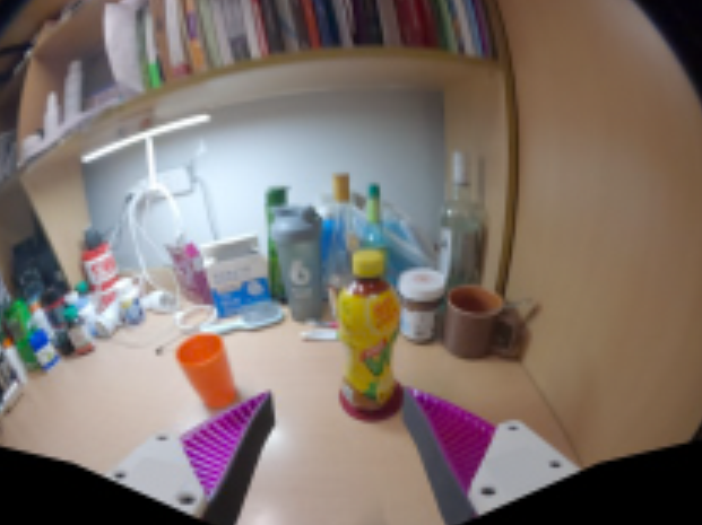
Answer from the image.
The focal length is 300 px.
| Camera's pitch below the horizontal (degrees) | 23 |
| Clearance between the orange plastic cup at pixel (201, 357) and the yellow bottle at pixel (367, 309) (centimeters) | 14.9 |
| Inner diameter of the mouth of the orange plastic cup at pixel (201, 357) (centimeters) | 6.7 |
